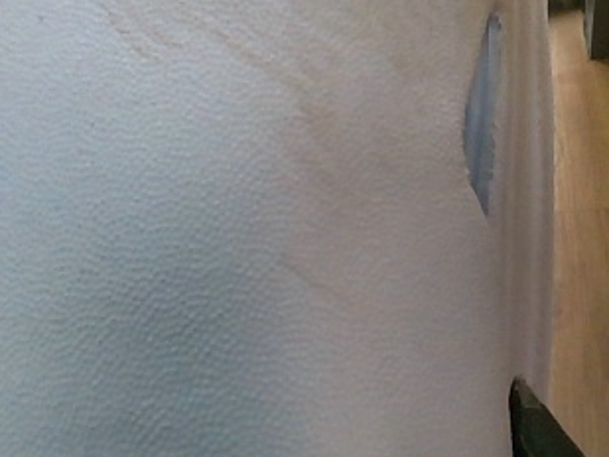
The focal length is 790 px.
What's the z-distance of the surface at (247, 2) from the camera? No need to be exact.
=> About 7 centimetres.
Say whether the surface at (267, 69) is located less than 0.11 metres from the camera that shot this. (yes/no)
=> Yes.
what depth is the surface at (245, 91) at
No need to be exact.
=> About 7 centimetres.
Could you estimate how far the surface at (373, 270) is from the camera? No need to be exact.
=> About 7 centimetres.
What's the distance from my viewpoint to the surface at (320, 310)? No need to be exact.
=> About 6 centimetres.
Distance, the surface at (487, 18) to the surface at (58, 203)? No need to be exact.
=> About 5 centimetres.
